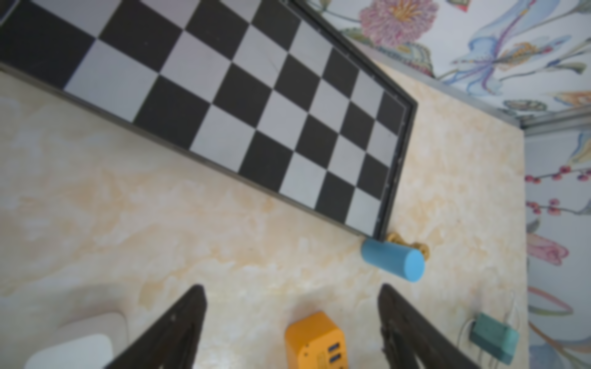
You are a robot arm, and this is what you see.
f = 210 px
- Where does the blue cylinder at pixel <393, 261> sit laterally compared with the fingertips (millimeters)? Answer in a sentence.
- The sideways correction needed to align the end effector with the blue cylinder at pixel <393, 261> is 100 mm right.
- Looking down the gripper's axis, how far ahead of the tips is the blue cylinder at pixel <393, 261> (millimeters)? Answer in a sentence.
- The forward distance from the fingertips along the gripper's axis to the blue cylinder at pixel <393, 261> is 88 mm.
